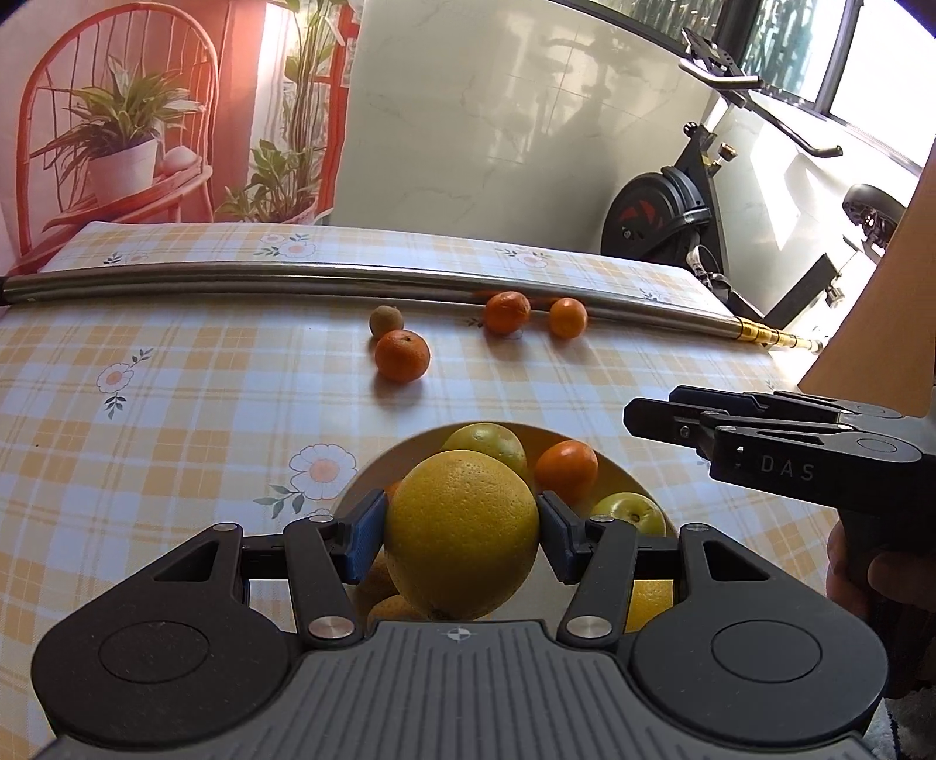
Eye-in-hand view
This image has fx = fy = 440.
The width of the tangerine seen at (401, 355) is 0.037 m.
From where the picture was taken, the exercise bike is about 1.132 m away.
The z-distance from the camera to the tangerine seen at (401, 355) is 0.288 m.
